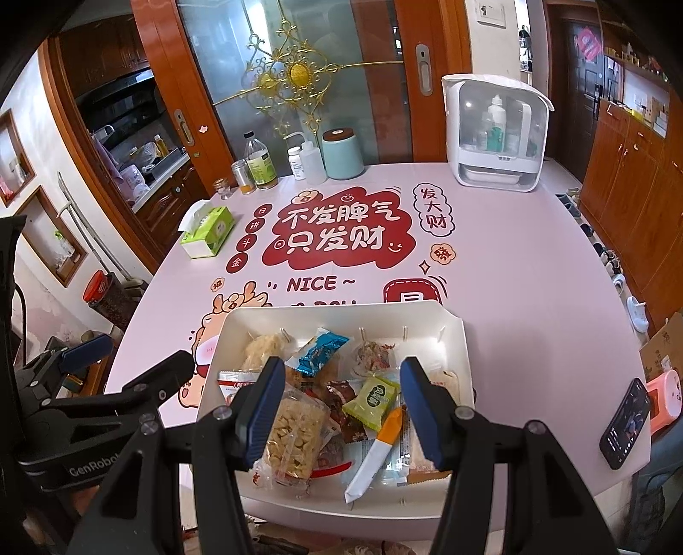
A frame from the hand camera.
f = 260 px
Which is farther out, the orange-and-white stick seen at x=376, y=453 or the white tray seen at x=333, y=310?
A. the orange-and-white stick
B. the white tray
B
Work out how far the blue packet seen at x=318, y=348 is from the camera's viewpoint.
A. 0.521 meters
B. 0.872 meters
C. 0.312 meters
C
How far into the scene is the puffed-grain bar seen at x=295, y=436, counting from the camera?
A. 0.148 meters
B. 0.092 meters
C. 0.240 meters
D. 0.057 meters
C
What's the depth of the green packet seen at x=372, y=399 in this frame?
A. 0.271 meters
B. 0.683 meters
C. 0.431 meters
A
Assess if the point at x=233, y=364 is at a larger distance from the camera than the point at x=223, y=253.
A. Yes
B. No
B
What's the range from the camera to the point at x=210, y=431?
A. 0.066 meters
B. 0.122 meters
A
